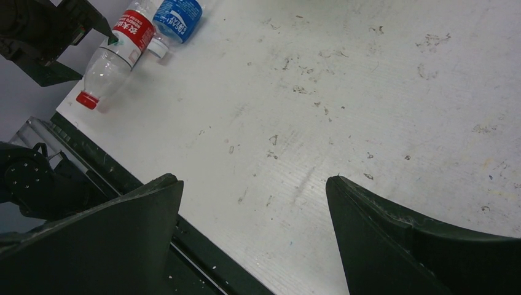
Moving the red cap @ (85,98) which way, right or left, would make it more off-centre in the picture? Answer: left
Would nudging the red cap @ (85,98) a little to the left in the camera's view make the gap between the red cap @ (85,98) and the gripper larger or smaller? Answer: larger
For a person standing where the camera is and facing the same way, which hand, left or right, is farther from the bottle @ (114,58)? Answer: right
